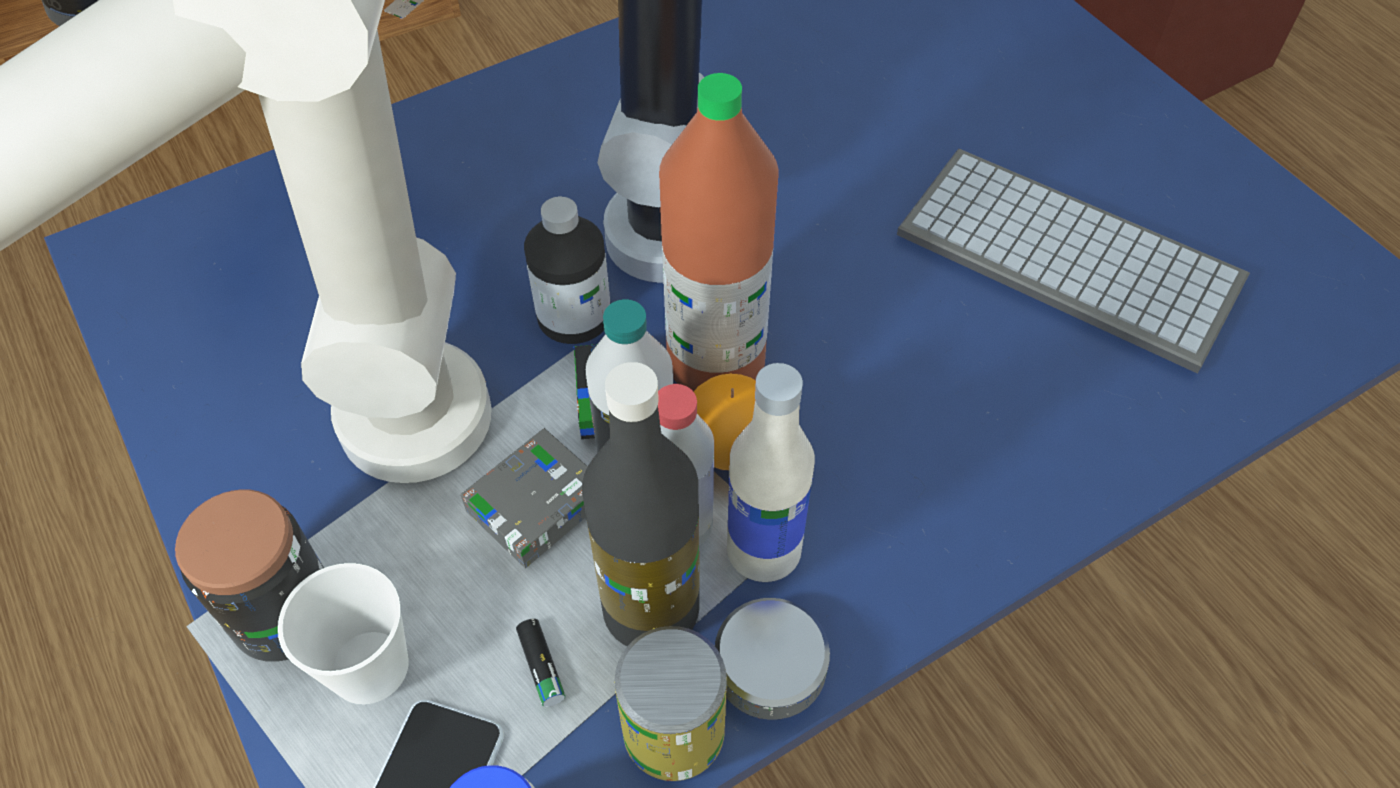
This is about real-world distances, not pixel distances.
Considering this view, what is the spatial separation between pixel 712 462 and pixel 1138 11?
1677 millimetres

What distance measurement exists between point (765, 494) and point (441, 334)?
0.919 feet

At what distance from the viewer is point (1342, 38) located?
251.3 centimetres

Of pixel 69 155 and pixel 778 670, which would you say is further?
pixel 778 670

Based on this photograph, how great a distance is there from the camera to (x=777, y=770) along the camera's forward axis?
162.9cm

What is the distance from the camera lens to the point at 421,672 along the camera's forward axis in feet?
2.912

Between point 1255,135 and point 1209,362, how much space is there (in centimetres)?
152.6

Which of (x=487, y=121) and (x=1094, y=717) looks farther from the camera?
(x=1094, y=717)

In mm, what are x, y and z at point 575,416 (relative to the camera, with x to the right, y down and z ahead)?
(-108, 20, 1019)

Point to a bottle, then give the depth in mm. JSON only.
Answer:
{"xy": [770, 480], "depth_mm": 809}

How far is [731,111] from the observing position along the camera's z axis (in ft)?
2.631

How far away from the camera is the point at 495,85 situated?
1266 millimetres

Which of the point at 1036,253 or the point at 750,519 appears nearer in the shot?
the point at 750,519

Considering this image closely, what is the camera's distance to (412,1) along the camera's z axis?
2.568 m

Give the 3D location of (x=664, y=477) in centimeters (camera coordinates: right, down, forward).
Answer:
(-2.2, 5.2, 72.7)

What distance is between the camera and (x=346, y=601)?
86.8cm

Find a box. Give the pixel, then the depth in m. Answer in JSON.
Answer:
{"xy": [530, 497], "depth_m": 0.940}

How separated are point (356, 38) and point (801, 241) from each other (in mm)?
590

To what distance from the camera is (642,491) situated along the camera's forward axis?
28.53 inches
